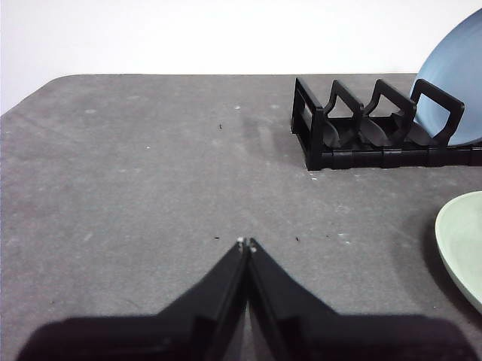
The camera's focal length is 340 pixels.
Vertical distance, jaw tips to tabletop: 117 mm
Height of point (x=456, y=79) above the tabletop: 74 mm
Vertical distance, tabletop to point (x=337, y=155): 18 mm
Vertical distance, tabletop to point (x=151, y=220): 0 mm
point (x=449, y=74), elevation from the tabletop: 77 mm
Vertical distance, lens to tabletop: 213 mm
